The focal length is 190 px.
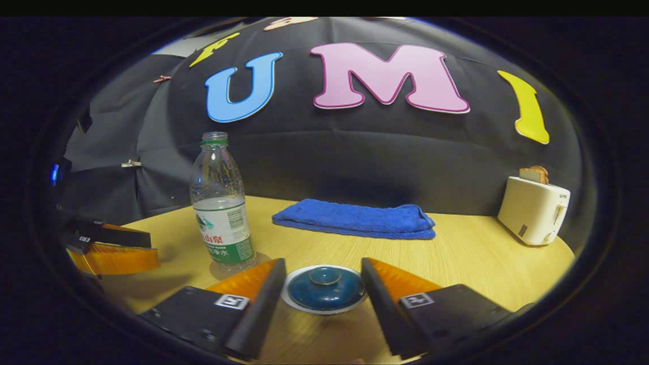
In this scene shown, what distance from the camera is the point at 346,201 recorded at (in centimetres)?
50.9

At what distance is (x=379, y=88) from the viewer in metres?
0.375

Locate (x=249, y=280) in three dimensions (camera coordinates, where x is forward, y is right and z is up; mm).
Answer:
(97, -51, -74)

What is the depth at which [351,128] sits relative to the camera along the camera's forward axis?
1.420ft

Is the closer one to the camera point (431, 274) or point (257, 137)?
point (431, 274)

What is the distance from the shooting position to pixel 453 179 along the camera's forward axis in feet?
1.252

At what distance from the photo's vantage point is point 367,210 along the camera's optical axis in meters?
0.449

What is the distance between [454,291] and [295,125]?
0.505 metres

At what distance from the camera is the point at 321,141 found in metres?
0.470

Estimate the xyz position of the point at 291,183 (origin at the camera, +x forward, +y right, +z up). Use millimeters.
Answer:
(551, -101, -4)

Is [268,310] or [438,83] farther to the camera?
[438,83]

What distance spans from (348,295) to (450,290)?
0.079m

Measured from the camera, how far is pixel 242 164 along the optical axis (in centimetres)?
58.0

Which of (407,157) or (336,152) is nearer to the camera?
(407,157)

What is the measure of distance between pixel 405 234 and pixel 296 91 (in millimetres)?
489

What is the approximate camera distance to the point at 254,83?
475 millimetres

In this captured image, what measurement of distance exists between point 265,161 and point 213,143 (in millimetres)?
400

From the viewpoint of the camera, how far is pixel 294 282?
0.416ft

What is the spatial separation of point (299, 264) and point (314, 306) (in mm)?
151

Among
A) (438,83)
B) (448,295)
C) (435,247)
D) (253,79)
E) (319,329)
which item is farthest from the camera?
(253,79)

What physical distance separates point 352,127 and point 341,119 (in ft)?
0.122

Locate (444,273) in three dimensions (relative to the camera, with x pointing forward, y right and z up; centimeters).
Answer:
(19.0, 17.9, -14.7)

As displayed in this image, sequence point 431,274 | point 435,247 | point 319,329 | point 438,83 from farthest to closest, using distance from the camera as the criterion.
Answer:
point 438,83 → point 435,247 → point 431,274 → point 319,329
